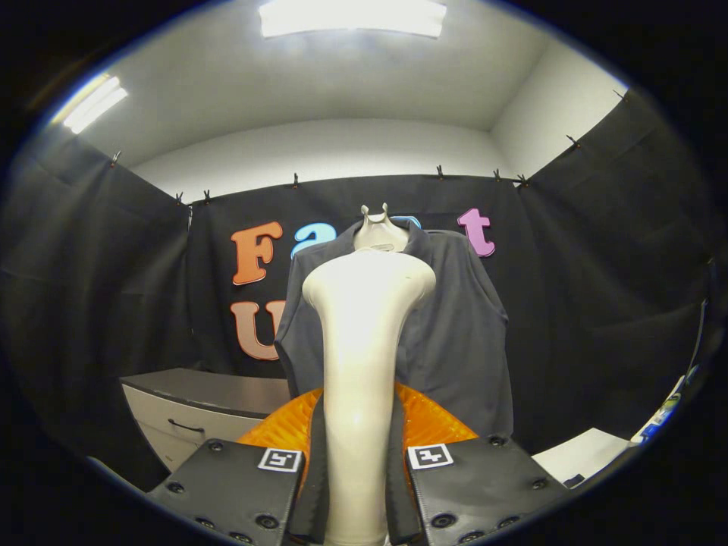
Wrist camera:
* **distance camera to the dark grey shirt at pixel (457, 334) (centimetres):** 45.1
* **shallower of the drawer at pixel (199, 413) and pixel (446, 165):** drawer at pixel (199, 413)
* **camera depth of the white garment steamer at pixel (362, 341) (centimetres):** 11.8
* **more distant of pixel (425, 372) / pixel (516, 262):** pixel (516, 262)
